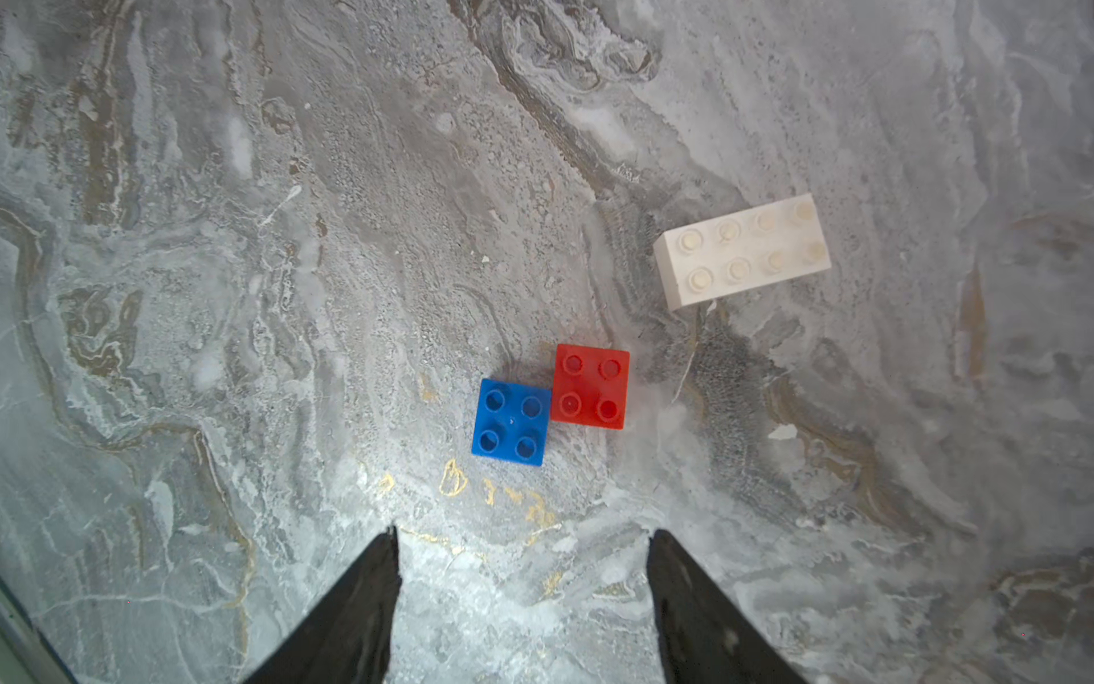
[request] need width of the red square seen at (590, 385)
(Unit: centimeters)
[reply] 3.2 centimeters
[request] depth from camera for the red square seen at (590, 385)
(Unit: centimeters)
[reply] 16.5 centimeters
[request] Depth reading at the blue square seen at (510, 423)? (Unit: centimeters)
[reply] 16.7 centimeters
